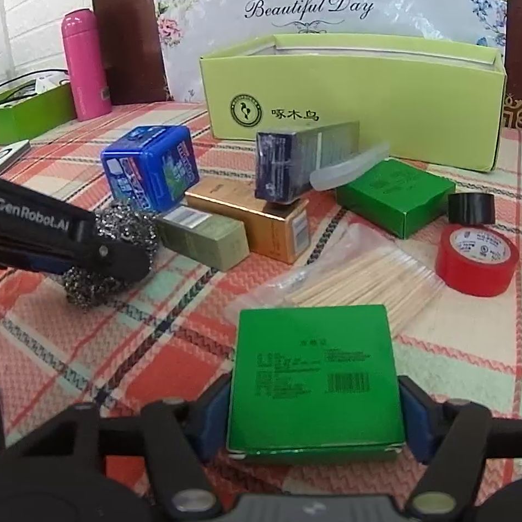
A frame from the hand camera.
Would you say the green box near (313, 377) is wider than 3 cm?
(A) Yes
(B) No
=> (A)
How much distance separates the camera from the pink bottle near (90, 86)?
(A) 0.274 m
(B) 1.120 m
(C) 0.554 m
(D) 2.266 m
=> (C)
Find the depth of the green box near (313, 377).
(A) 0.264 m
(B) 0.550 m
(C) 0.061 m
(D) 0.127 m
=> (D)
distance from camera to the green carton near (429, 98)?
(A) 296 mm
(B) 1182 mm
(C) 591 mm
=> (A)
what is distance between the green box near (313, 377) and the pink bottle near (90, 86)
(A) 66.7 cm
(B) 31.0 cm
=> (A)
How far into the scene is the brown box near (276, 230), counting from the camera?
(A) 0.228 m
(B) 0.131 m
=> (A)
